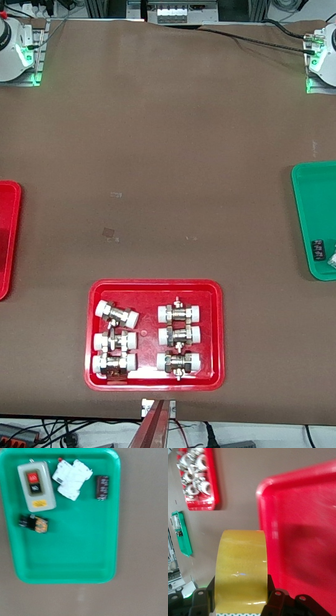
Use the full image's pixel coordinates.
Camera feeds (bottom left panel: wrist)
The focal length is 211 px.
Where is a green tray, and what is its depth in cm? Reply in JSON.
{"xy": [70, 554], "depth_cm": 56.0}
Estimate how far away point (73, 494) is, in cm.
45.3
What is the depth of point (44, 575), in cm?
57.4
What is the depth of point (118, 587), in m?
0.610
